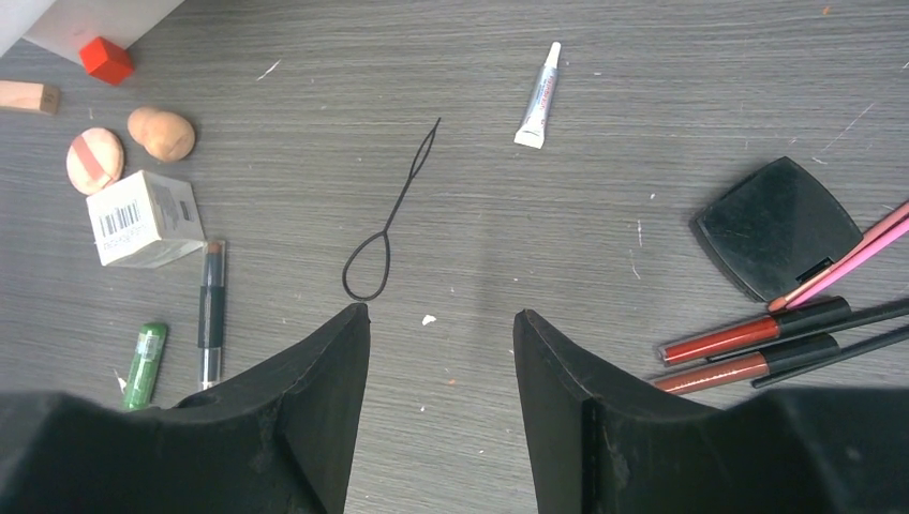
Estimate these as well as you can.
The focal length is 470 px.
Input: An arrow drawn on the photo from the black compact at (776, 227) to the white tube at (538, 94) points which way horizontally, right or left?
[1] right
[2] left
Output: 2
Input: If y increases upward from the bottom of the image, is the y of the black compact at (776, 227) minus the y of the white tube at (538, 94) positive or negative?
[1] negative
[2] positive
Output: 1
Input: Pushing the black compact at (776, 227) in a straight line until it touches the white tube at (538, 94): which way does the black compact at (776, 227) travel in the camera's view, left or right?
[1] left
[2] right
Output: 1
